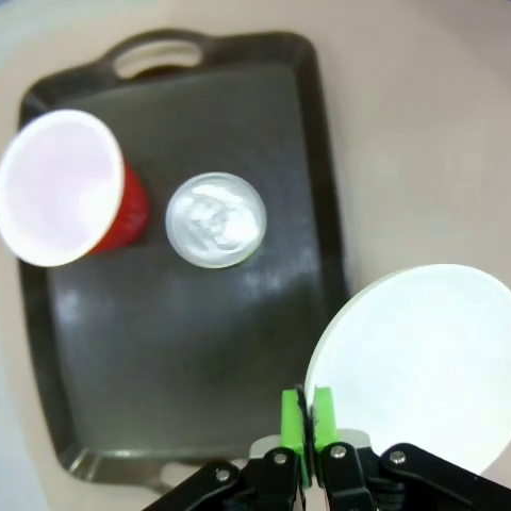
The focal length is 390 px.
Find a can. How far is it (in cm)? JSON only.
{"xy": [216, 219], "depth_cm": 21.8}
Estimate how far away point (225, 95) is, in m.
0.32
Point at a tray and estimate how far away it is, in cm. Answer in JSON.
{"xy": [198, 352], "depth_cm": 31.6}
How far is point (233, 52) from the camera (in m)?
0.32
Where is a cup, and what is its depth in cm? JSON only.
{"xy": [65, 191], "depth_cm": 21.7}
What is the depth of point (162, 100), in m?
0.31
